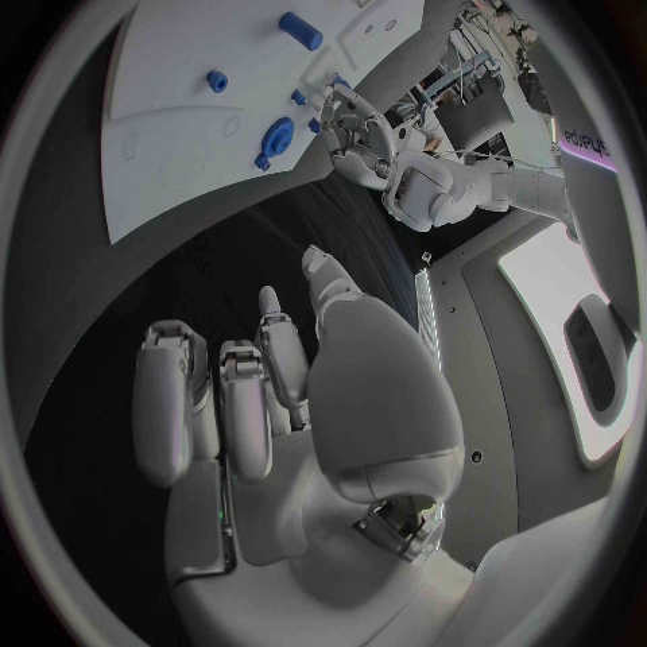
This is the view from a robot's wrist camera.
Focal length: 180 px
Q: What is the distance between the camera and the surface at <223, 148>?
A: 0.163 meters.
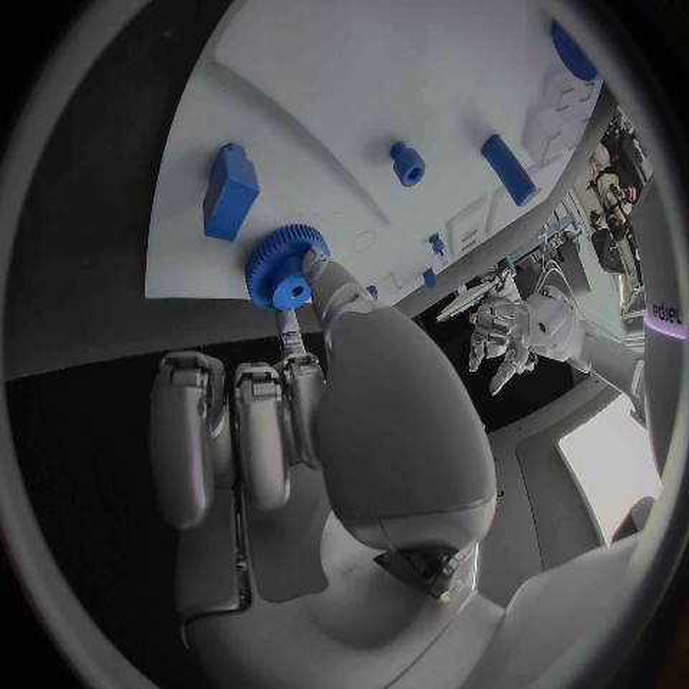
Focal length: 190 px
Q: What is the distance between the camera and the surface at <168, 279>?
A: 0.086 meters.
